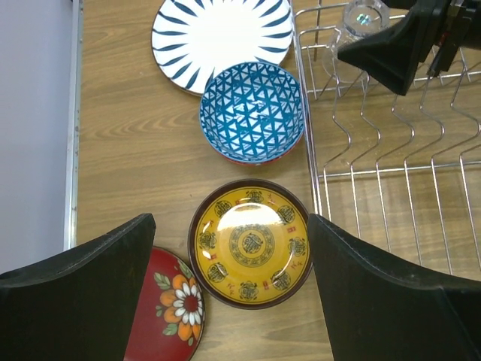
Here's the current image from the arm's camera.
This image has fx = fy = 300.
[request] For the next grasp on the blue bowl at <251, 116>, shift left or shift right? Tell me briefly.
[reply] Right for the blue bowl.
[request] The red flowered saucer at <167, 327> sideways from the fingers: how far in millimeters? Tell me briefly.
[reply] 82 millimeters to the left, roughly.
[request] If I wanted my jaws lined up with the plate at <249, 253>, how far would I slide sideways in millimeters? Tell me briefly.
[reply] 15 millimeters to the right or so.
